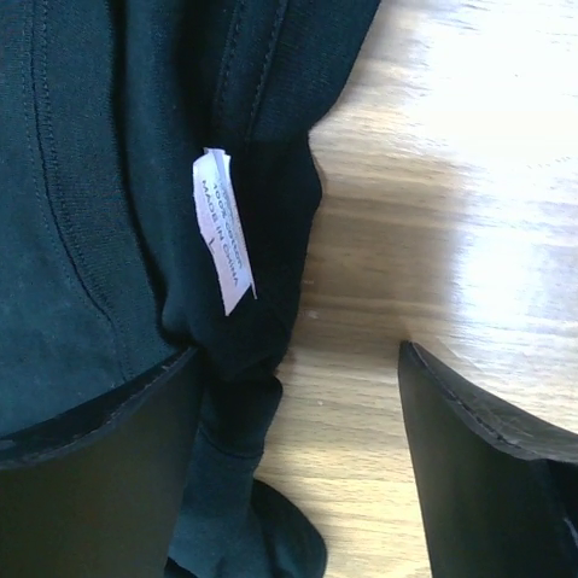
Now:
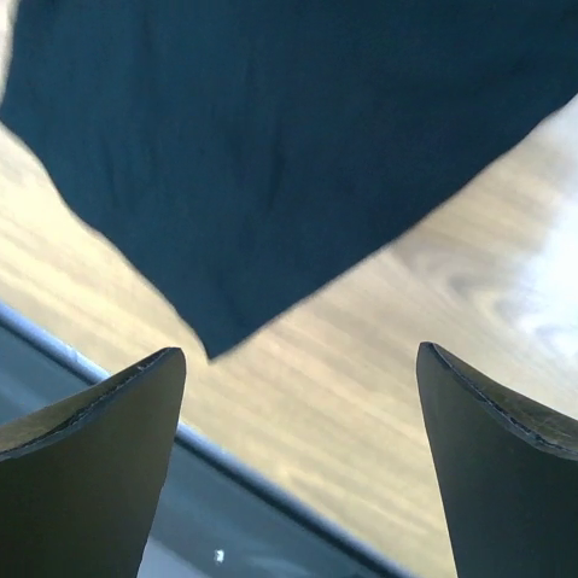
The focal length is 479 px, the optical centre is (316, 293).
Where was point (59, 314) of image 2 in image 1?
out of view
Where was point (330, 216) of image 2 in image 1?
out of view
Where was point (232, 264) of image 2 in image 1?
out of view
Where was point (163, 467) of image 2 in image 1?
on the gripper
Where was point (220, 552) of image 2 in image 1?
out of view
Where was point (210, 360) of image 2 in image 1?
out of view
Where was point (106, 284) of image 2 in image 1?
out of view
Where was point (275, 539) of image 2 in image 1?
out of view
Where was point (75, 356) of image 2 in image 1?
out of view
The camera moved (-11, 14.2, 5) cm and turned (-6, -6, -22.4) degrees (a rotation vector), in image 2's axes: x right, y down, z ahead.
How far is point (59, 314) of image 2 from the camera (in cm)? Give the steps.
In image 1: out of view, so can't triangulate
Estimated depth ≈ 31.2 cm
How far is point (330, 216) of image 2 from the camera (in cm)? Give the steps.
In image 1: out of view, so can't triangulate
Estimated depth ≈ 20.9 cm
